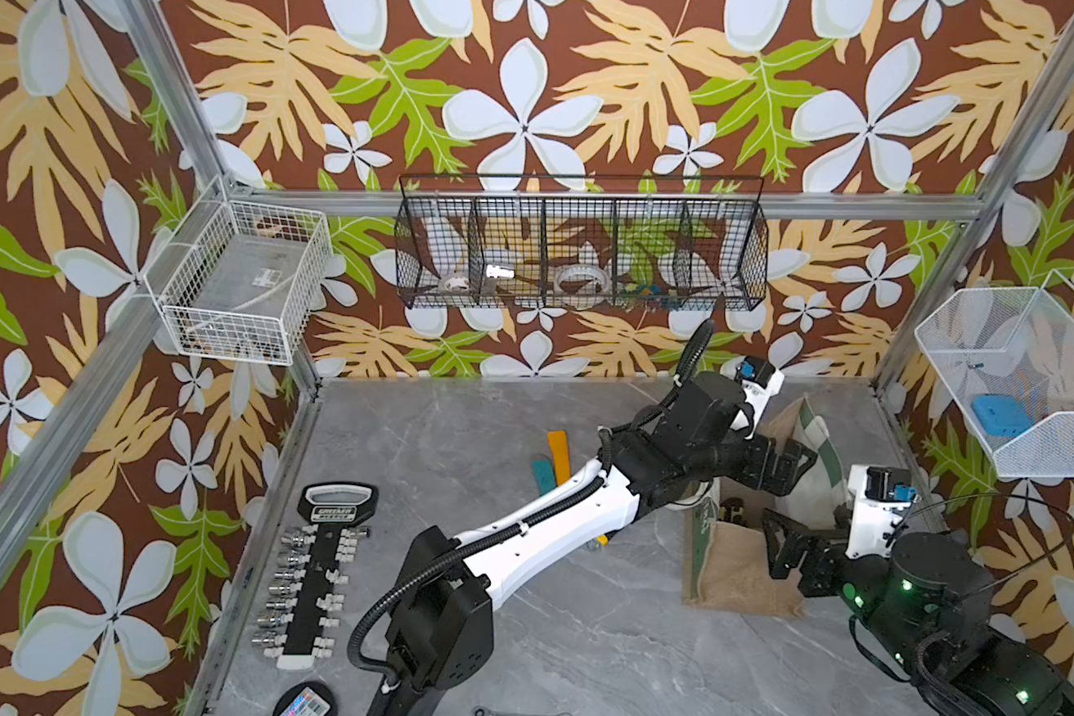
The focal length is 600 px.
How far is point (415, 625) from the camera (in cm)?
53.6
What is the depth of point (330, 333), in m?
1.165
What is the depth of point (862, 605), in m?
0.557
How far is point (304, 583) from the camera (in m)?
0.929
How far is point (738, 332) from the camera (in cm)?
118.1
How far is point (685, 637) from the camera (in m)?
0.897
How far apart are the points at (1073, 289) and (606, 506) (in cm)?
71.1
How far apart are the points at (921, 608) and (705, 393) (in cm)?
26.1
